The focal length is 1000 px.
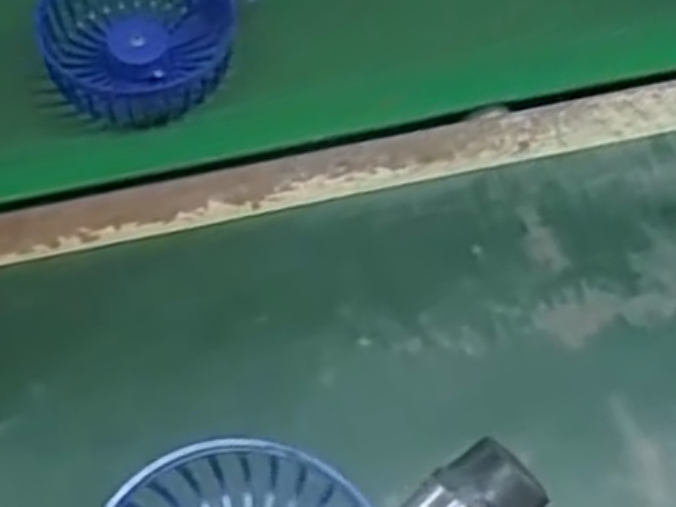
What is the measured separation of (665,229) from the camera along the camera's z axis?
0.441 meters

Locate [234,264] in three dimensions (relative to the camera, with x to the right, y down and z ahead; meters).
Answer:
(-0.042, 0.005, 0.405)

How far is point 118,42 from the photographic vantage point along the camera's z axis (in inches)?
17.64

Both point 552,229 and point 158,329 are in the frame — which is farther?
point 552,229

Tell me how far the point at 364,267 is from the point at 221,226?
0.061 m

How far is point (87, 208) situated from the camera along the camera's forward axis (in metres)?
0.412

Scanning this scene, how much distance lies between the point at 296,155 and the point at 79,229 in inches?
3.91

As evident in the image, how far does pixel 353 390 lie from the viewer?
0.386 meters

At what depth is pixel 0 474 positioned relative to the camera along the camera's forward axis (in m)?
0.353

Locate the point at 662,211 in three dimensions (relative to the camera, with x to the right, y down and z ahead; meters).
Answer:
(0.133, -0.017, 0.444)

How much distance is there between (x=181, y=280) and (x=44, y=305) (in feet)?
0.181

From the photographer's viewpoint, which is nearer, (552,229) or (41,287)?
(41,287)

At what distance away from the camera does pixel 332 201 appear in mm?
427

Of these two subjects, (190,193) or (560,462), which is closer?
(560,462)

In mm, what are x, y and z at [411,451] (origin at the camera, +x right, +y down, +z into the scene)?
(26, 73, 379)

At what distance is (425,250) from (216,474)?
0.505ft

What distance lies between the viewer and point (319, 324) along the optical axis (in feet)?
1.300

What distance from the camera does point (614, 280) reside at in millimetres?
422

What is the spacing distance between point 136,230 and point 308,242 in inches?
2.81

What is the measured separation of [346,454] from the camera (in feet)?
1.230

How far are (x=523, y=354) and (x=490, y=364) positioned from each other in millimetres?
14
